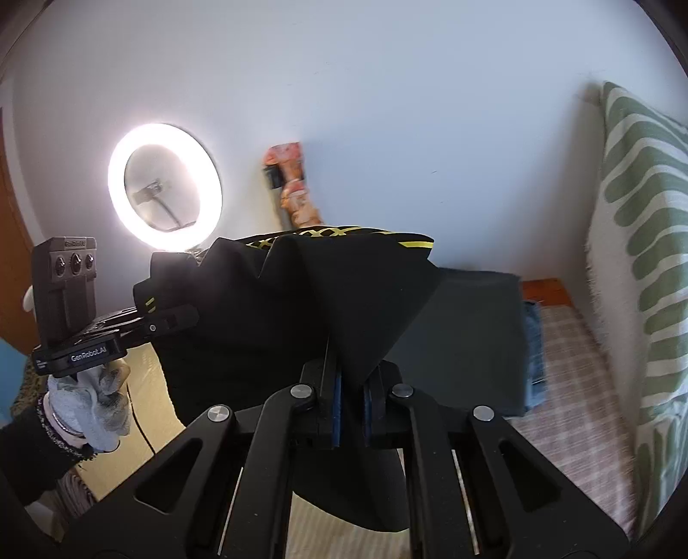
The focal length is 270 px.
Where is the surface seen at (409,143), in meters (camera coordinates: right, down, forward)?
(0.105, -0.210, 0.388)

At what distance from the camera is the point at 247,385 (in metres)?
0.147

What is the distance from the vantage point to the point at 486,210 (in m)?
0.427

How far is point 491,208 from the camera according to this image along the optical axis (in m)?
0.423

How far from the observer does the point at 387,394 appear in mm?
79

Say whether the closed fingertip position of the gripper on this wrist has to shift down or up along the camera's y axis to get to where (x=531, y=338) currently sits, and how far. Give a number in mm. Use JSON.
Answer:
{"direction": "down", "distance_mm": 61}

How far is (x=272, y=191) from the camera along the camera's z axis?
0.472m

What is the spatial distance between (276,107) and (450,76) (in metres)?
0.290

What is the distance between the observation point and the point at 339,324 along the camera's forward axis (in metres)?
0.110

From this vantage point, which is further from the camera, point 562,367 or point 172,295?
point 562,367

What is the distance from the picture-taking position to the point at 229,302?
0.182 metres

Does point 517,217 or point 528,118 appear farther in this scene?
point 517,217

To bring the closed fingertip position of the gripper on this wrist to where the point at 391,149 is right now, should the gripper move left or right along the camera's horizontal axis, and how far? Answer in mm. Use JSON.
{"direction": "right", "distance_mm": 74}

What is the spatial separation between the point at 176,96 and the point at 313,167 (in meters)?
0.337

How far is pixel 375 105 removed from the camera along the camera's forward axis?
359 mm

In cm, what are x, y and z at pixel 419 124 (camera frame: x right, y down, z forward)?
(11.9, -23.7, 36.6)

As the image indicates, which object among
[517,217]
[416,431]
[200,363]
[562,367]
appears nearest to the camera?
[416,431]

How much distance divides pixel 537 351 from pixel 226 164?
63.2 cm

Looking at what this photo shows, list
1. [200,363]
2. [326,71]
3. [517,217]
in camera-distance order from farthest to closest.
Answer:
[517,217]
[326,71]
[200,363]

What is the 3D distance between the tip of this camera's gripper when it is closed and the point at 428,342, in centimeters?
20.3

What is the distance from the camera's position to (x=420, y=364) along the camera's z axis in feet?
0.917

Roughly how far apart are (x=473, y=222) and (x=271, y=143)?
392 millimetres

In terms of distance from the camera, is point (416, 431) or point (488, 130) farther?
point (488, 130)

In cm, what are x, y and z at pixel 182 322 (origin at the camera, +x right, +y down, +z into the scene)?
(-12.4, 3.8, 17.4)

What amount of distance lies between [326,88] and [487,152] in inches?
11.19

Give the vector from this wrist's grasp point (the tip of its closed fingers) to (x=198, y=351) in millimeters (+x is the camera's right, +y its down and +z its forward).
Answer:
(-106, 20, 35)

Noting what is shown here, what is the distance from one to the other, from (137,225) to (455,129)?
0.640 meters
